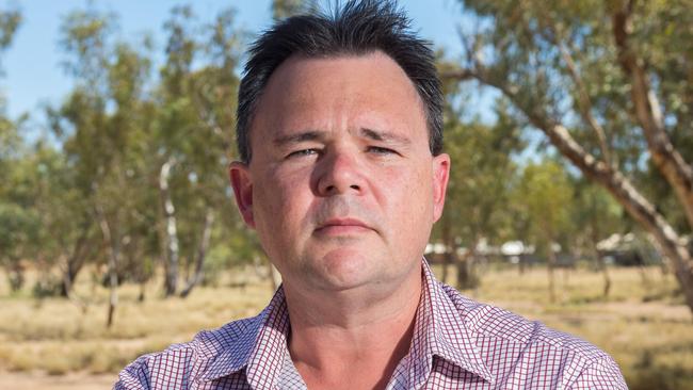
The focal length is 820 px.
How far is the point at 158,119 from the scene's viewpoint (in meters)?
24.9

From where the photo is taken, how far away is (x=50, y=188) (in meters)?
29.9

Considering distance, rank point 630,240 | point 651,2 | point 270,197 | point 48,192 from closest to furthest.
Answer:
point 270,197 < point 651,2 < point 48,192 < point 630,240

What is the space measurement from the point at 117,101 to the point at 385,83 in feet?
67.2

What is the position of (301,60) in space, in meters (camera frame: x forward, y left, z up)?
(1.87, 0.10, 0.31)

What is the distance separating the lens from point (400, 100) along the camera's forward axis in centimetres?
182

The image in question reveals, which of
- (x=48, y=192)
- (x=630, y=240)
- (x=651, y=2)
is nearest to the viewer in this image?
(x=651, y=2)

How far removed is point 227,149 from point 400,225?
60.0ft

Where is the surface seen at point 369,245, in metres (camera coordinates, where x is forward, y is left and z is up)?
(1.64, -0.05, -0.10)

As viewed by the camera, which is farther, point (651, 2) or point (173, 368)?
point (651, 2)

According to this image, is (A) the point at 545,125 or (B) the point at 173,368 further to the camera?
(A) the point at 545,125

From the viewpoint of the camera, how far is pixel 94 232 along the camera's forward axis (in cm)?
3253

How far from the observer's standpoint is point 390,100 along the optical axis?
179 centimetres

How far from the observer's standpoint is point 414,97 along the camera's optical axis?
189 centimetres

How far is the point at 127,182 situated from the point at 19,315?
537 centimetres

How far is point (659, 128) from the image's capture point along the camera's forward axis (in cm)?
988

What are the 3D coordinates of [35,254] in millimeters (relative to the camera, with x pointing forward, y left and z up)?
(39531, 15013, -2858)

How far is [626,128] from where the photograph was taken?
16.9 metres

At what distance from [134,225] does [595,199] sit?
21430 mm

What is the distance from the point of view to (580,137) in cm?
1443

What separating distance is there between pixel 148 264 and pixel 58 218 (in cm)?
1260

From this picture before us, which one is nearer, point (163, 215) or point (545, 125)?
point (545, 125)

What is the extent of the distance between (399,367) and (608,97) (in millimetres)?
12080
